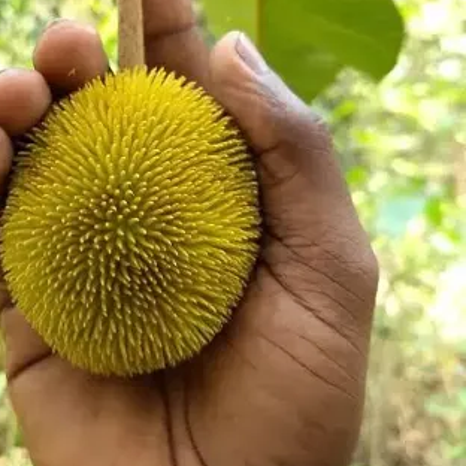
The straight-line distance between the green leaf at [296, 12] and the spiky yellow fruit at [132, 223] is 153 mm.
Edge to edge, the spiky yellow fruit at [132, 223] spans 61 mm.
